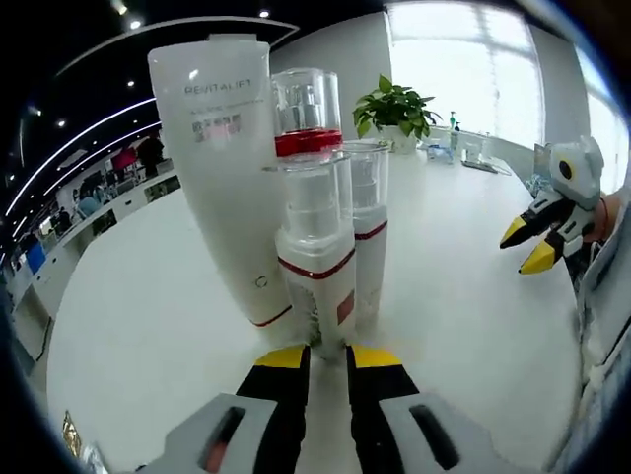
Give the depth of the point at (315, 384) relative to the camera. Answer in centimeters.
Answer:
About 11.1 cm.
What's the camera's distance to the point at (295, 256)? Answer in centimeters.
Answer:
About 8.1 cm.
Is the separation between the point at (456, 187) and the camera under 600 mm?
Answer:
Yes.
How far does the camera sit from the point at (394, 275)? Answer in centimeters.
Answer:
About 18.9 cm.
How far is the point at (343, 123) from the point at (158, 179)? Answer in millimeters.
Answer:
About 2346 mm.
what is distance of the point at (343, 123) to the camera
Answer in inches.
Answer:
About 91.4 in.
